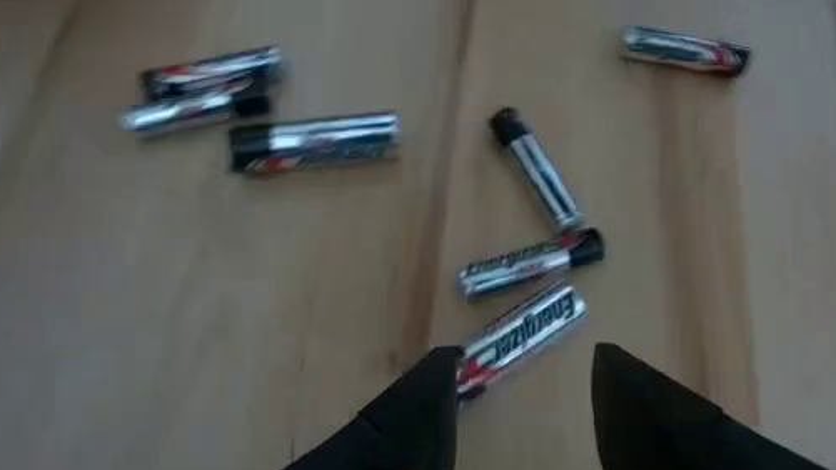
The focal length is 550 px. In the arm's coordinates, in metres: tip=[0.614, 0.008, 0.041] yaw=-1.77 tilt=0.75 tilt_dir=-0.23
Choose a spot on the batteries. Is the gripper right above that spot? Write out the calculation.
Batteries: pixel (518, 334)
Spot straight below the gripper: (495, 399)
Error right in the image ≈ 0.006 m
Error up in the image ≈ 0.016 m
Image right, in the arm's axes = (cos(yaw), sin(yaw)) = (cos(-1.77), sin(-1.77)) = (-0.198, -0.980)
Image up, in the arm's axes = (-sin(yaw), cos(yaw)) = (0.980, -0.198)
Move = error right × image right + error up × image up = 0.006 × (-0.198, -0.980) + 0.016 × (0.980, -0.198) = (0.014, -0.009) m
New position = tip + move = (0.614, 0.008) + (0.014, -0.009) = (0.628, -0.001) m
Distance to move = √(0.014² + (-0.009)²) = 0.017 m
Lined up (within 0.02 m)? 0.017 < 0.02, so yes
